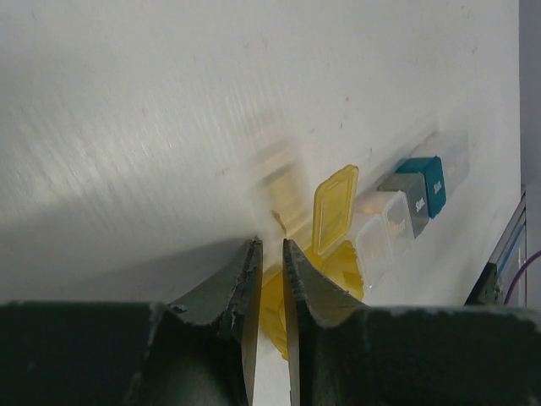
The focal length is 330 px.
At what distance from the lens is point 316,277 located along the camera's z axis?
0.317ft

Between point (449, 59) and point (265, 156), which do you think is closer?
point (265, 156)

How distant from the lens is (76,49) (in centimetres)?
9.9

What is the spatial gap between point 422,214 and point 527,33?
0.431 m

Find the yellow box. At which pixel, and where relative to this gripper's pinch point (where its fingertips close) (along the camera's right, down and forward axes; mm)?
(325, 262), offset (26, 9, 10)

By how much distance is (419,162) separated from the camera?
227 millimetres

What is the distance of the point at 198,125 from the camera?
5.07 inches

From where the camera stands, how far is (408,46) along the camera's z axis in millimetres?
235

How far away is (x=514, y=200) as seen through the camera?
1.614ft

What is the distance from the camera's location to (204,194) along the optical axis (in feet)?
0.437

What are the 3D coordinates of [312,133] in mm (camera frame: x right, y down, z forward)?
(22, -38, 174)

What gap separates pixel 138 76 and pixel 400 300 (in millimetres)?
241

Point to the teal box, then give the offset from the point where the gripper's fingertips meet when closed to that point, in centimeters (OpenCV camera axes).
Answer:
(435,188), offset (11.3, -3.0, 7.8)

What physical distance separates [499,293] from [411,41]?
385 millimetres

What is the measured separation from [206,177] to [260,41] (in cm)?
6.6

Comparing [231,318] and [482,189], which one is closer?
[231,318]

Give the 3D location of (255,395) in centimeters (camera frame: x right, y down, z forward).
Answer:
(-0.8, 9.3, 16.2)

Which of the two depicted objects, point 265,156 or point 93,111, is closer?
point 93,111

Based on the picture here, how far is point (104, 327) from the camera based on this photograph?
3.2 centimetres
